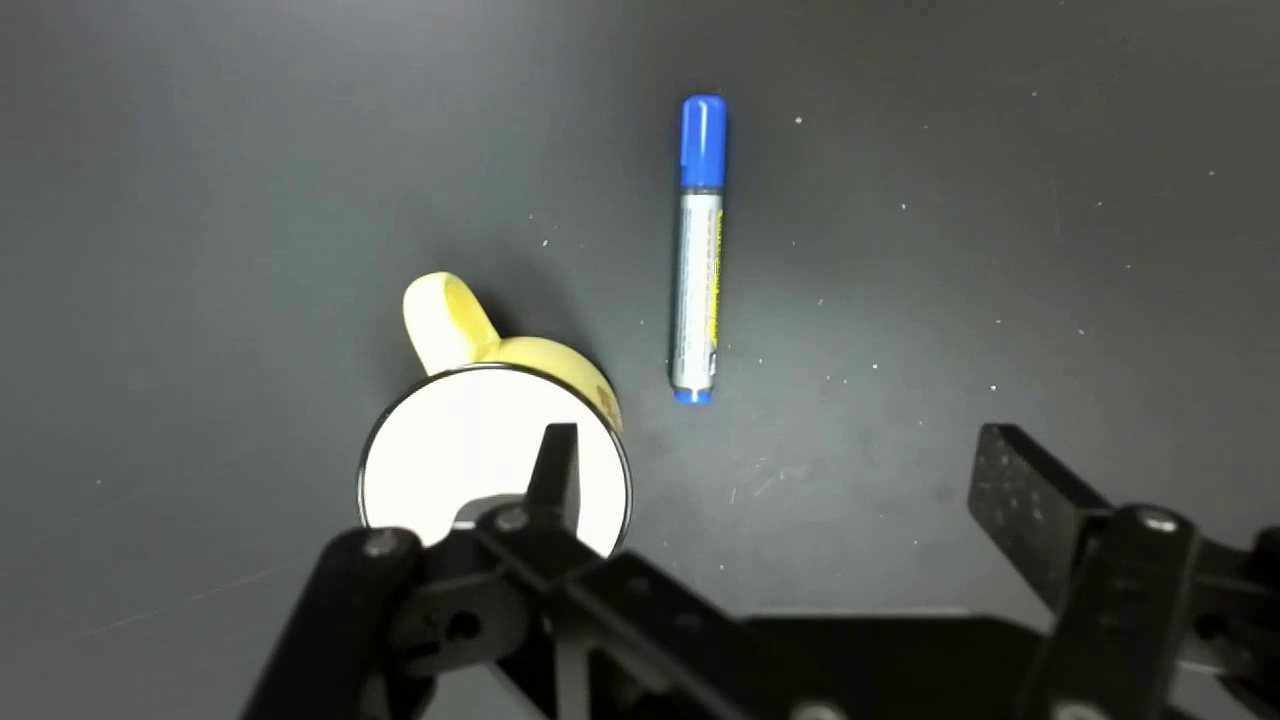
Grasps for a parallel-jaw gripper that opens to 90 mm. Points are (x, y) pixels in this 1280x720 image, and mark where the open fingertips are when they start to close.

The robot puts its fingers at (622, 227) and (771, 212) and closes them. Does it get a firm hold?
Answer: Yes

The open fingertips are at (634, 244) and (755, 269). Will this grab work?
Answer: Yes

